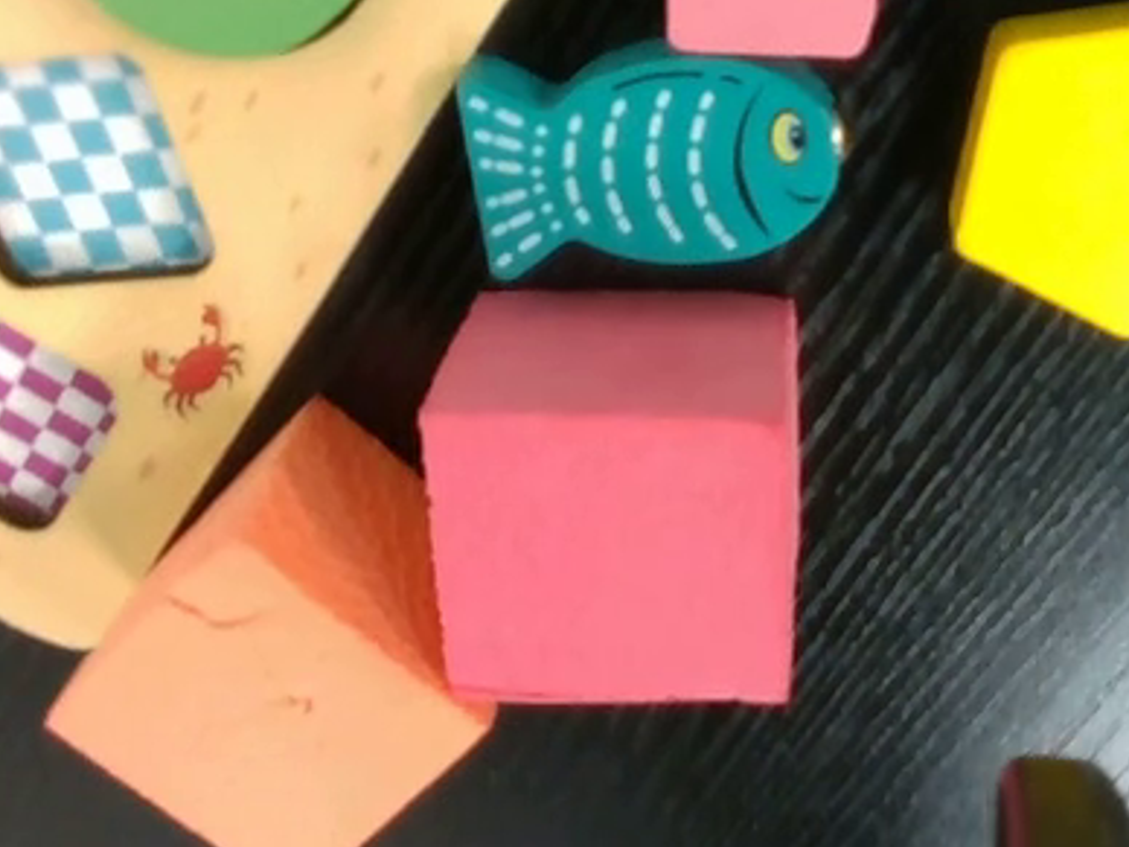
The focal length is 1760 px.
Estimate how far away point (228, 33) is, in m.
0.182
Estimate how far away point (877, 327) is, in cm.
20.7
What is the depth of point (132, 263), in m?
0.202
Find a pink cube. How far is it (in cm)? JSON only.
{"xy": [615, 493], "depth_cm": 17.8}
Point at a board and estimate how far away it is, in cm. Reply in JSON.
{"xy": [324, 173], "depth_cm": 19.5}
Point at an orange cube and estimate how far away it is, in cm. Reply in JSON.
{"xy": [266, 667], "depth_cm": 18.9}
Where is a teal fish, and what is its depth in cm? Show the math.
Location: (656, 164)
Endpoints: (470, 170), (841, 140)
Apparent size = sqrt((841 - 470)**2 + (170 - 140)**2) = 372 px
Real size ~ 3.9 cm
Distance = focal length * real size / apparent size = 1760 * 3.9 / 372 = 18.5 cm
